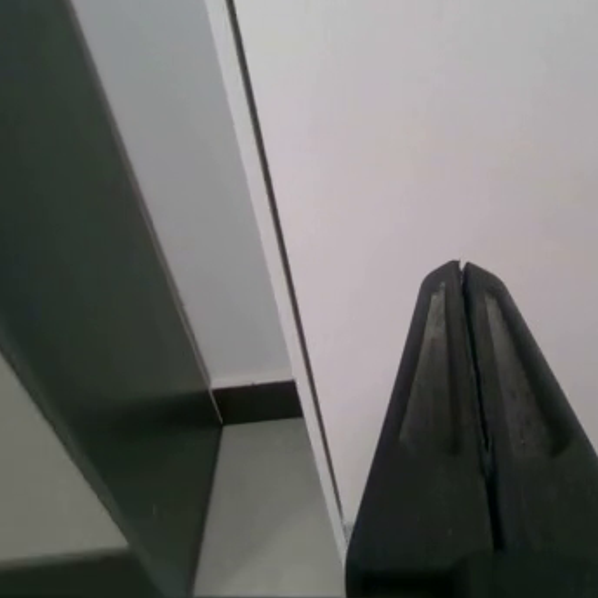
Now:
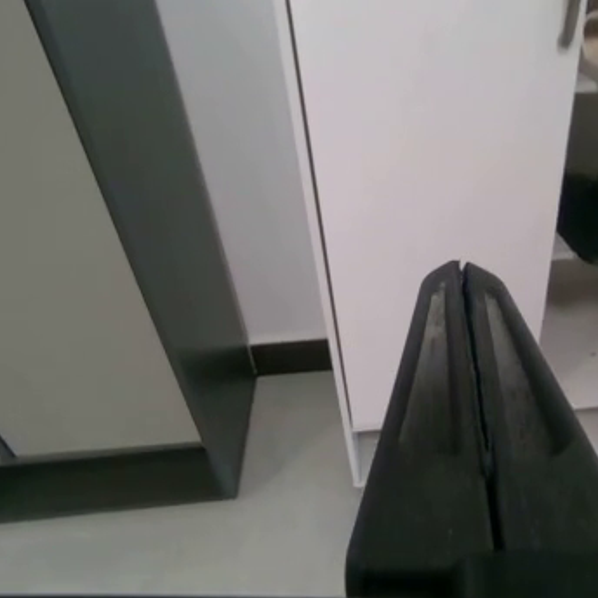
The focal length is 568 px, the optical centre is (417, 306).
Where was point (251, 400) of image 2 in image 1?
[215, 456]
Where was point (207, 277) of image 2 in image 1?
[142, 309]
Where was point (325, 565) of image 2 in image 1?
out of view
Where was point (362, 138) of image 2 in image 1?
[344, 101]
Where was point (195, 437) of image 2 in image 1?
[123, 538]
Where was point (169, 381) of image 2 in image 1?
[73, 473]
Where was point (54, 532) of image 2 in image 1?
out of view
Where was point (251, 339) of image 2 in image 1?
[213, 382]
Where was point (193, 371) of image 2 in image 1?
[115, 450]
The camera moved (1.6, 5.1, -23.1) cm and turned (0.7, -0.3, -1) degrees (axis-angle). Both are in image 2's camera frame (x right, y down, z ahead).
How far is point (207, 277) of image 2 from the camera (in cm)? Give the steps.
In image 1: (142, 309)
Lens distortion: small
Without the rotation = (142, 309) rotated by (-0.7, 0.3, 1) degrees = (146, 311)
Shift in x = 146 - 207 = -61 px
Pixels from centre = 146 - 417 = -271 px
Depth = (focal length * move right - pixels from centre * move ahead) / shift = (568 * 1.6 - (-271) * (-23.1)) / (-61) = (908.8 - 6260.1) / (-61) = -5351.3 / (-61) = 87.7 cm
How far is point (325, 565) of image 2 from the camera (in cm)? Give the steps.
In image 1: out of view, so can't triangulate
Depth ~ 80.1 cm
